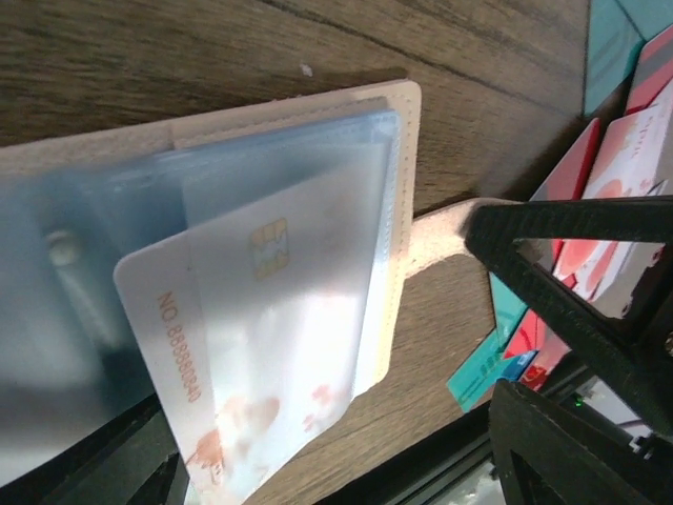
- Tell me the distance from the viewpoint to the point at x=158, y=370.
Options: 7 centimeters | 16 centimeters
- 7 centimeters
- Which is further into the scene, the point at x=583, y=321 or the point at x=25, y=402?
Options: the point at x=583, y=321 | the point at x=25, y=402
- the point at x=583, y=321
- what depth is the point at x=376, y=476 at
Options: 14 centimeters | 36 centimeters | 23 centimeters | 56 centimeters
- 23 centimeters
